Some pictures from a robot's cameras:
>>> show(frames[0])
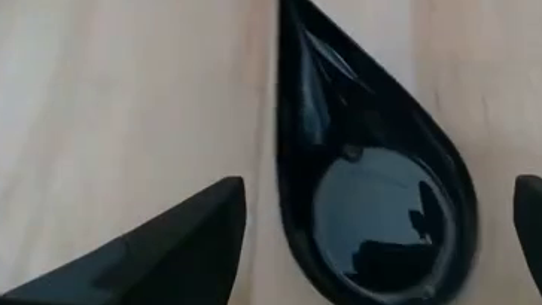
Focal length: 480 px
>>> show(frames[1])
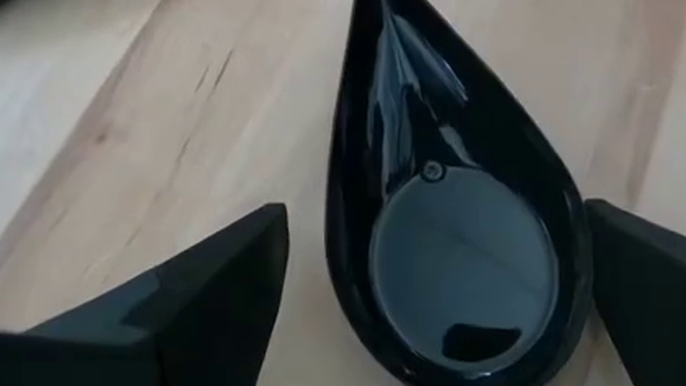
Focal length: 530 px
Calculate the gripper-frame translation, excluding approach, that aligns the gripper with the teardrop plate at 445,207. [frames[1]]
Right: 2 mm, up: 3 mm.
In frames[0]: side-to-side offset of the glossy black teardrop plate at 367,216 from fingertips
Left: 2 mm.
